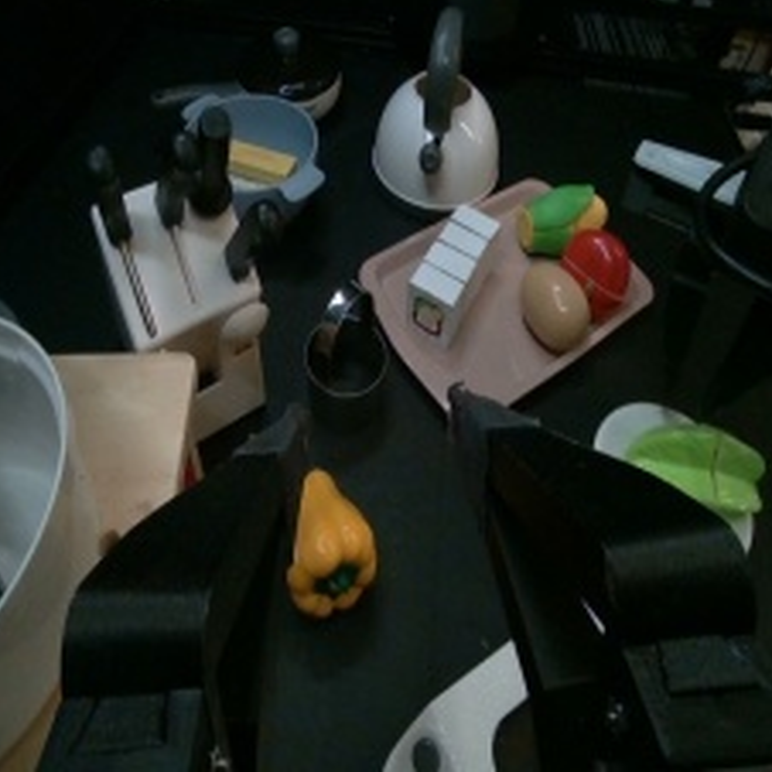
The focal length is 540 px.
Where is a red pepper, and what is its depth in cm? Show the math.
Location: (599, 257)
Edge pixels: (583, 281), (628, 256)
Apparent size = sqrt((628 - 583)^2 + (281 - 256)^2) = 51 px
Physical size ≈ 3.8 cm
Depth = focal length * physical size / apparent size = 540 * 3.8 / 51 = 40.2 cm
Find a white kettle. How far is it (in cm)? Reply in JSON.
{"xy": [432, 138], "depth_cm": 46.5}
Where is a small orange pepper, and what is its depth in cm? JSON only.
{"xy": [329, 541], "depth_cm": 27.8}
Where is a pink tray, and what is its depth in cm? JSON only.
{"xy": [479, 343], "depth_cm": 41.7}
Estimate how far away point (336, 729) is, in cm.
27.6
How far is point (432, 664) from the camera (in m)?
0.295
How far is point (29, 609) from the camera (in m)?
0.148
